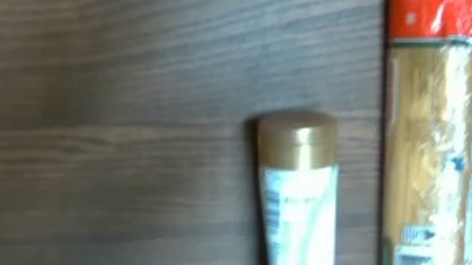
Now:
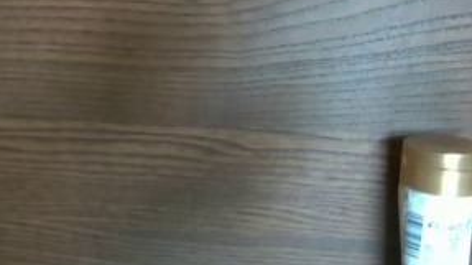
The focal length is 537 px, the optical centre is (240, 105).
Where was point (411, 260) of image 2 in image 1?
[272, 237]
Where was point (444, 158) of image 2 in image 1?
[297, 134]
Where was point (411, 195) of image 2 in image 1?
[268, 173]
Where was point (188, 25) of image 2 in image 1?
[35, 23]
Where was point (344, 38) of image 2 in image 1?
[197, 24]
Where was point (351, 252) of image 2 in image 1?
[226, 235]
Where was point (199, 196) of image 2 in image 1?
[67, 197]
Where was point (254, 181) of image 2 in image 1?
[121, 176]
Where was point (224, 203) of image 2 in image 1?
[93, 201]
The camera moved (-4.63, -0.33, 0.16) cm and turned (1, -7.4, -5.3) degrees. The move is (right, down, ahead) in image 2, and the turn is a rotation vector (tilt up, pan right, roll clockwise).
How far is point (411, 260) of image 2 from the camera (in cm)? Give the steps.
Same point in image 1: (272, 237)
Lens distortion: small
With the camera's turn undone = (272, 237) rotated by (-1, 7.4, 5.3) degrees = (330, 255)
Parallax in x = 330 − 411 = -81 px
Pixels from centre = 330 − 240 = 90 px
Depth = (focal length × move right − pixels from centre × move ahead) ÷ parallax = (537 × (-4.63) − 90 × 0.16) ÷ (-81) = (-2486.31 − 14.4) ÷ (-81) = -2500.71 ÷ (-81) = 30.9 cm
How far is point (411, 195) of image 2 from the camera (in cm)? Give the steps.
Same point in image 1: (268, 173)
Lens distortion: small
With the camera's turn undone = (268, 173) rotated by (-1, 7.4, 5.3) degrees = (331, 189)
Parallax in x = 331 − 411 = -80 px
Pixels from centre = 331 − 240 = 91 px
Depth = (focal length × move right − pixels from centre × move ahead) ÷ parallax = (537 × (-4.63) − 91 × 0.16) ÷ (-80) = (-2486.31 − 14.56) ÷ (-80) = -2500.87 ÷ (-80) = 31.3 cm
